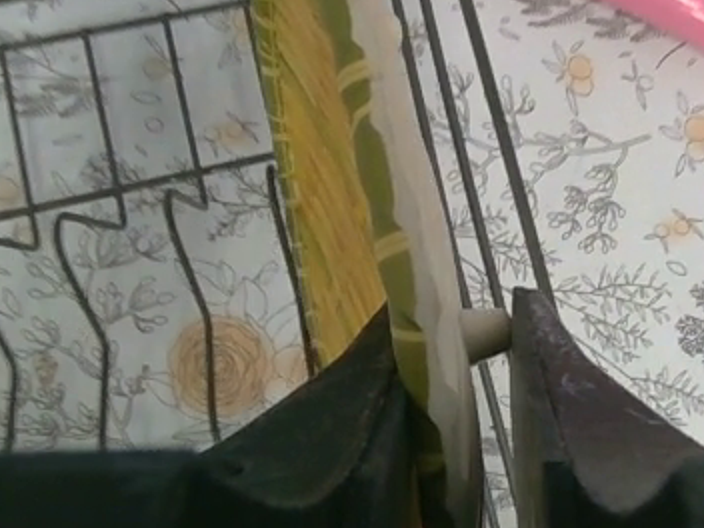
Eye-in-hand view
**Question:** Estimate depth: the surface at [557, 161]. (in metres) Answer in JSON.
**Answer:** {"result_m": 0.348}

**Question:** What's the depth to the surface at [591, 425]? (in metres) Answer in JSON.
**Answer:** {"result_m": 0.084}

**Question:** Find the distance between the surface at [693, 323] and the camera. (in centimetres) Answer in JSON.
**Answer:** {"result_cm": 34.4}

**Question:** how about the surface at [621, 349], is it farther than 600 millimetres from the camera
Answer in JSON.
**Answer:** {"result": false}

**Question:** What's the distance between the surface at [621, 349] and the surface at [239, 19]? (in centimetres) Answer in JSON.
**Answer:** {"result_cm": 20.6}

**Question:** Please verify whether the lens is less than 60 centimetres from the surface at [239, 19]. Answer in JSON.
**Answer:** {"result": true}

